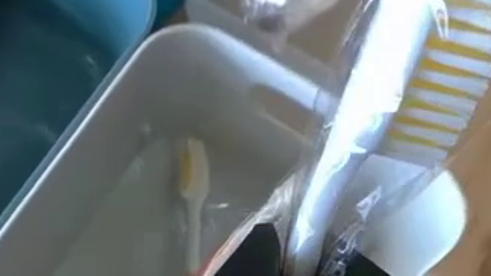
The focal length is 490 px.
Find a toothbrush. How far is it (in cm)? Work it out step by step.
Position in the image: (196, 169)
Endpoints: (194, 138), (194, 272)
Size in the image = 272 − 138 = 134 px
True size ≈ 6.3 cm
Distance = focal length × true size / size in the image = 490 × 6.3 / 134 = 23.0 cm
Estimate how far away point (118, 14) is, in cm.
21.2
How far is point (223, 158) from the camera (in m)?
0.24
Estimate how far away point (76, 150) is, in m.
0.16
